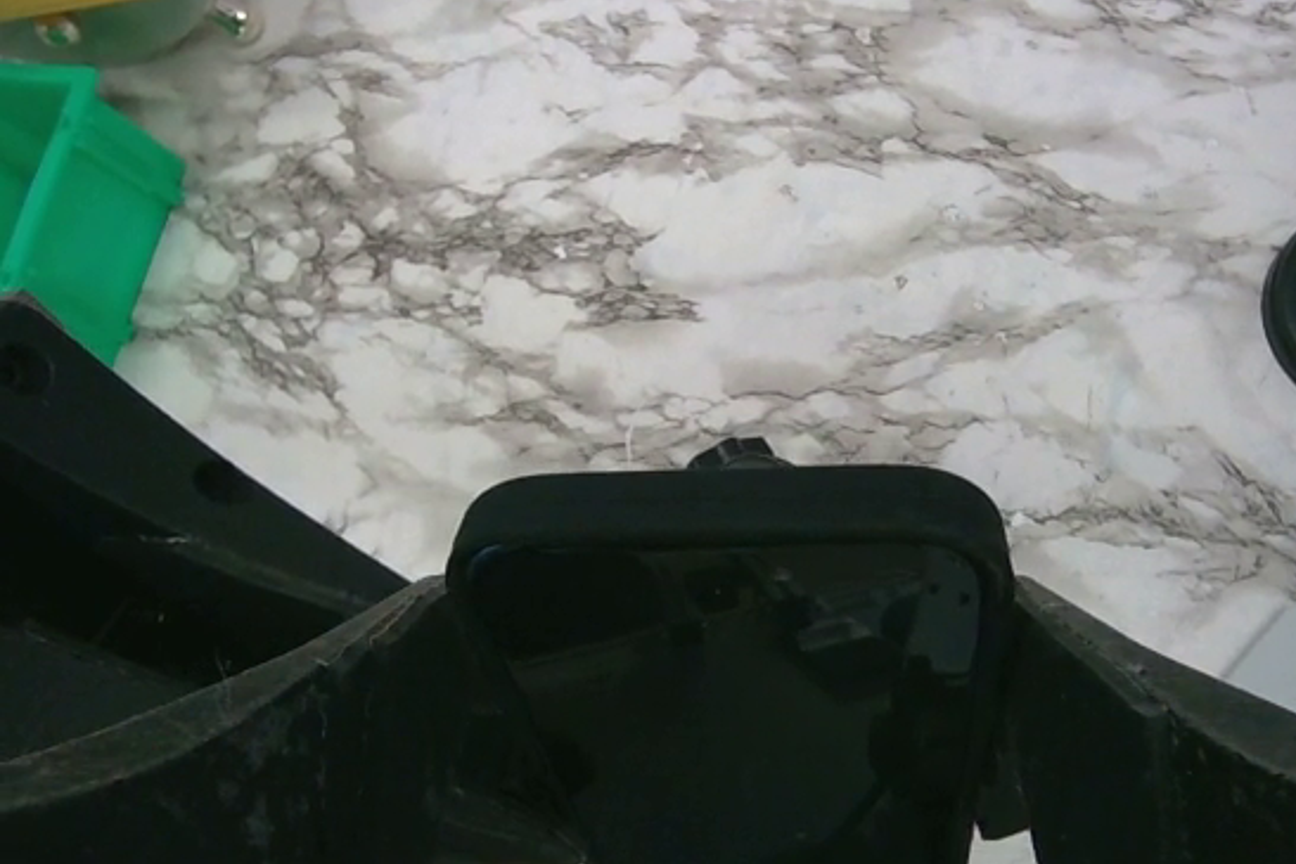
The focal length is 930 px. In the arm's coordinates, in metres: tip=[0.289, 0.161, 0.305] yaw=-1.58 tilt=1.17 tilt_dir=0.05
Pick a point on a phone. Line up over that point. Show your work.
Phone: pixel (738, 732)
Spot straight below the gripper: (728, 599)
Gap right in the picture: about 0.002 m
Gap up in the picture: about -0.021 m
Picture right, in the arm's axes = (cos(yaw), sin(yaw)) = (cos(-1.58), sin(-1.58)) = (-0.009, -1.000)
Picture up, in the arm's axes = (-sin(yaw), cos(yaw)) = (1.000, -0.009)
Move = gap right * picture right + gap up * picture up = 0.002 * (-0.009, -1.000) + (-0.021) * (1.000, -0.009) = (-0.021, -0.002) m
New position = tip + move = (0.289, 0.161) + (-0.021, -0.002) = (0.268, 0.159) m
Length of the move = sqrt((-0.021)^2 + (-0.002)^2) = 0.021 m
Lined up before the move (within 0.02 m)? 0.021 >= 0.02, so no
